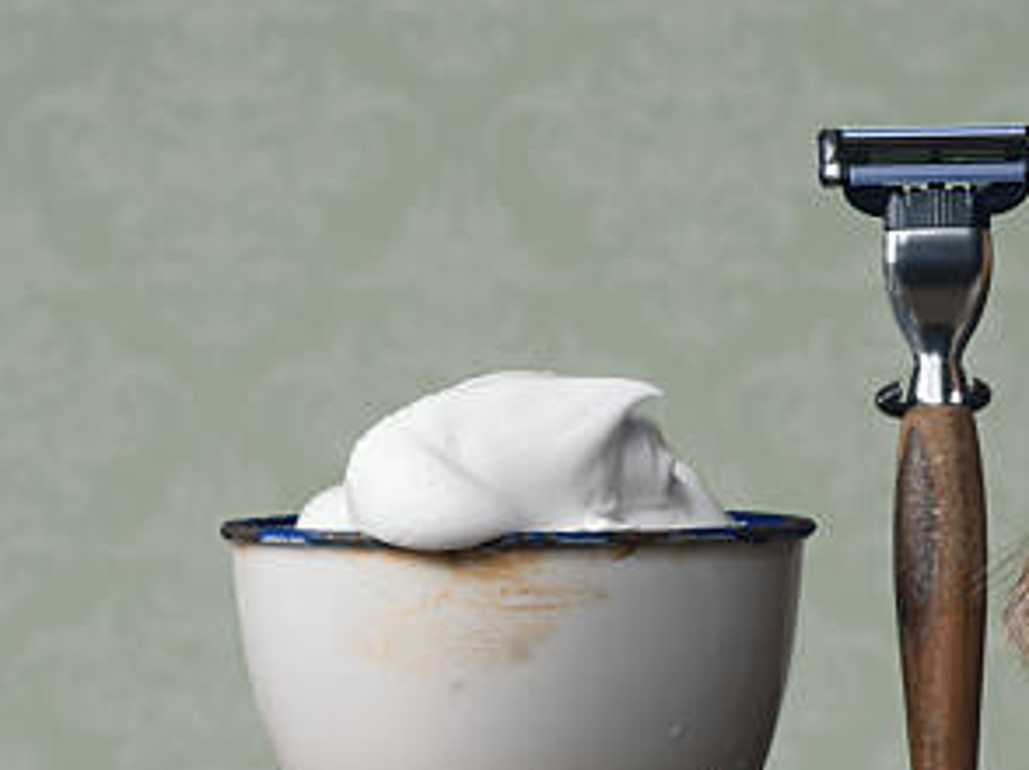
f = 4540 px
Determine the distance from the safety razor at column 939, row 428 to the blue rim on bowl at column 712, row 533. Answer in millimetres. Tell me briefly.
Just about 61 millimeters.

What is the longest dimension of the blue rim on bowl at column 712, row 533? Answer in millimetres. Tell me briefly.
106 millimeters end to end.

